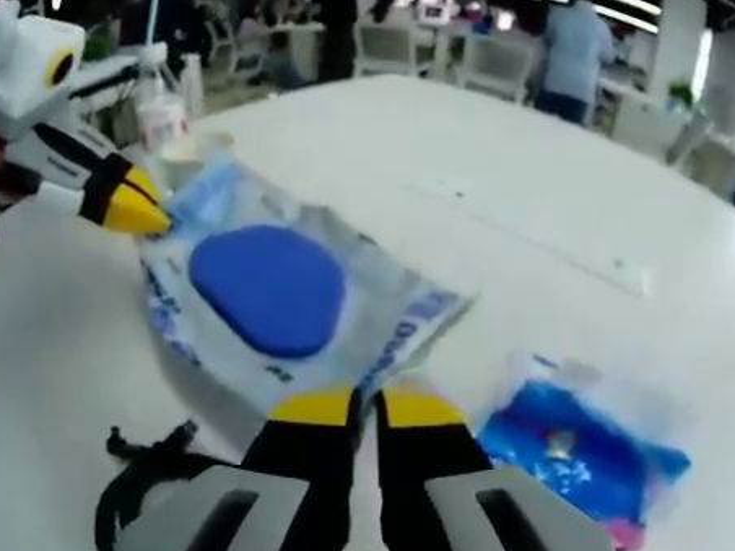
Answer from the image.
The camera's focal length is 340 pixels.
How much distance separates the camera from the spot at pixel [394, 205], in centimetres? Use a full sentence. In this image, the depth of the spot at pixel [394, 205] is roughly 35.0cm.
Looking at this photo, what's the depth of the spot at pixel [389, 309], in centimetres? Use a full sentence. The spot at pixel [389, 309] lies at roughly 16.4cm from the camera.
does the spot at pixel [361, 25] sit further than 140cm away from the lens Yes
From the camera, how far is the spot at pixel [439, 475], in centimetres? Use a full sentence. From the viewpoint of this photo, the spot at pixel [439, 475] is 6.6cm away.
